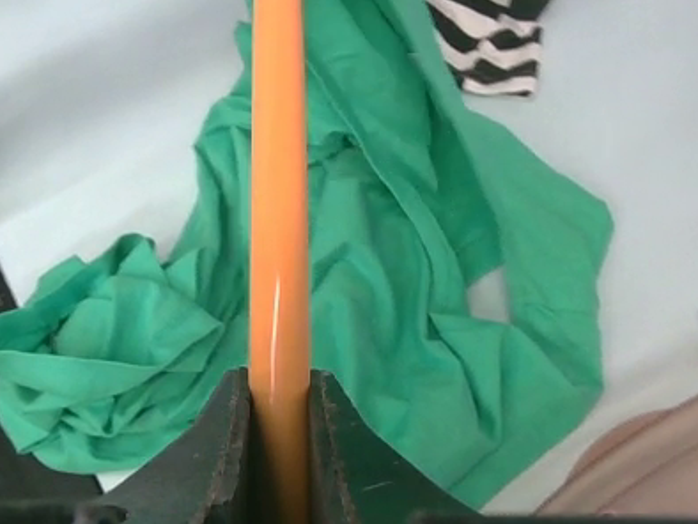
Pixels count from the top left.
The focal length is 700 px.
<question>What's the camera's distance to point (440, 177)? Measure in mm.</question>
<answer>477 millimetres.</answer>
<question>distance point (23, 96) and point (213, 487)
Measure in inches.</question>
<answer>22.1 inches.</answer>
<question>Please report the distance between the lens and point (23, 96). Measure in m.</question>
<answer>0.556 metres.</answer>
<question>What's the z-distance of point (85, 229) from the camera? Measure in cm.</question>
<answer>49.4 centimetres.</answer>
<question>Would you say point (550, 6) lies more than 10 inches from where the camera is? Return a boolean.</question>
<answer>True</answer>
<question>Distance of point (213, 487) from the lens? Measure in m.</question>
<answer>0.083 metres.</answer>
